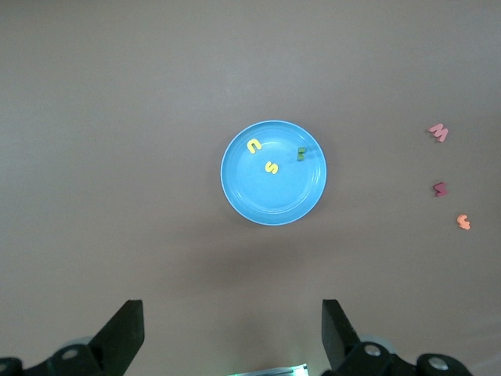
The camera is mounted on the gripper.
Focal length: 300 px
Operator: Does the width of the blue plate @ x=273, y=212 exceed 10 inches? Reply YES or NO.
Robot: NO
